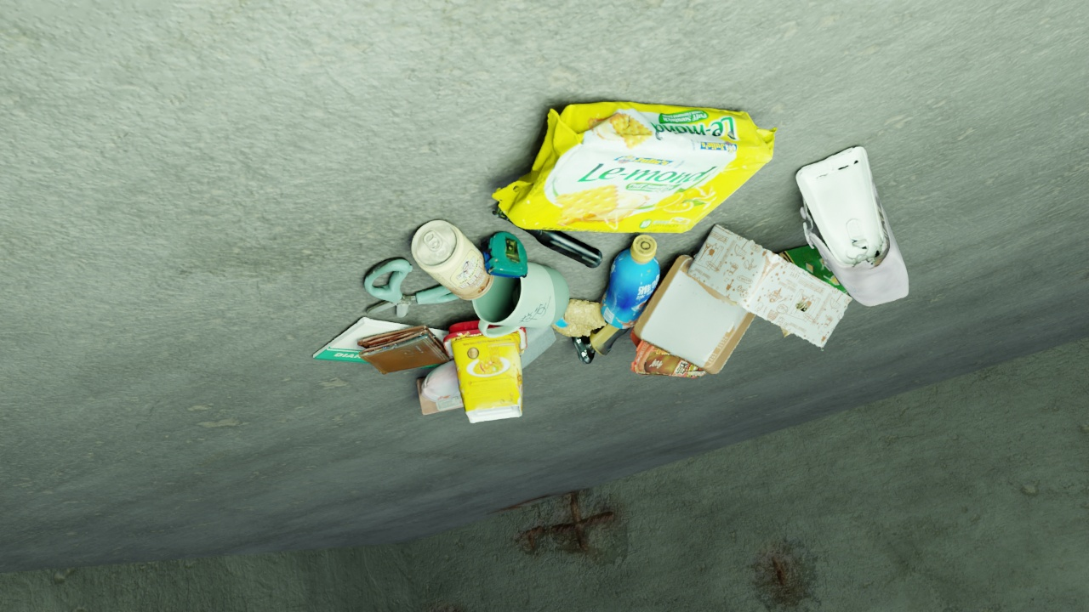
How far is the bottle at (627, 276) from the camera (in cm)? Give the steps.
Opposite edges: (649, 235), (613, 326)
Physical size across the line of sight ≈ 13.2 cm
Apparent size = sqrt((649 - 613)^2 + (326 - 235)^2) = 98 px
Focal length ≈ 780 px
Distance from the camera = focal length * physical size / apparent size = 780 * 13.2 / 98 = 105.1 cm
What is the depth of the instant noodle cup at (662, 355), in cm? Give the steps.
Opposite edges: (672, 266), (689, 376)
Physical size across the line of sight ≈ 17.0 cm
Apparent size = sqrt((689 - 672)^2 + (376 - 266)^2) = 111 px
Distance from the camera = focal length * physical size / apparent size = 780 * 17.0 / 111 = 119.5 cm
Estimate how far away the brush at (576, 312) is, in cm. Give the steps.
Opposite edges: (478, 322), (605, 322)
Physical size across the line of sight ≈ 18.0 cm
Apparent size = 605 - 478 = 127 px
Distance from the camera = focal length * physical size / apparent size = 780 * 18.0 / 127 = 110.6 cm
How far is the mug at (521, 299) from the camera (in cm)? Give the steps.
Opposite edges: (472, 301), (569, 301)
Physical size across the line of sight ≈ 12.2 cm
Apparent size = 569 - 472 = 97 px
Distance from the camera = focal length * physical size / apparent size = 780 * 12.2 / 97 = 98.1 cm
